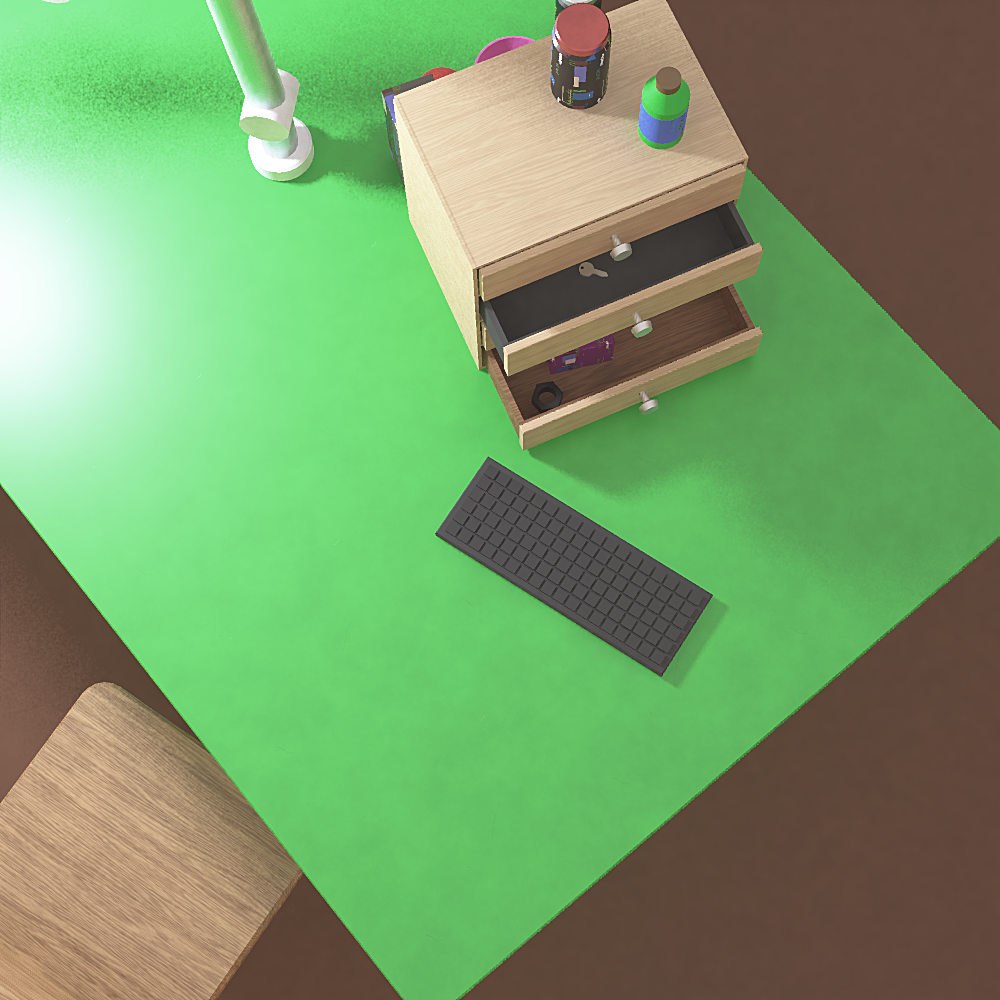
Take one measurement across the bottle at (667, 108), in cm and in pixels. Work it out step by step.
True size ≈ 5.4 cm
Edges: (641, 104), (687, 111)
Size in pixels = √((687 − 641)² + (111 − 104)²) = 47 px
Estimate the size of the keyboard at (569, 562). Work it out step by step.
True size ≈ 35.5 cm
Edges: (461, 495), (686, 635)
Size in pixels = √((686 − 461)² + (635 − 495)²) = 265 px
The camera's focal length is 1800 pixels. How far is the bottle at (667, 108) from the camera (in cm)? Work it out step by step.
Distance = focal length × true size / size in pixels = 1800 × 5.4 / 47 = 206.8 cm
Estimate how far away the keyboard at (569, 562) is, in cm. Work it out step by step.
Distance = focal length × true size / size in pixels = 1800 × 35.5 / 265 = 241.1 cm
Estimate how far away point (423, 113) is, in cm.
222.5
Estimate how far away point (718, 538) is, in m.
2.423
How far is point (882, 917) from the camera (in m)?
3.099
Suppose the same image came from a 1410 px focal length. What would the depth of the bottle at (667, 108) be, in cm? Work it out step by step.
Distance = focal length × true size / size in pixels = 1410 × 5.4 / 47 = 162.0 cm
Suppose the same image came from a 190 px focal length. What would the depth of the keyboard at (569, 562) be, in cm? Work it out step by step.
Distance = focal length × true size / size in pixels = 190 × 35.5 / 265 = 25.5 cm
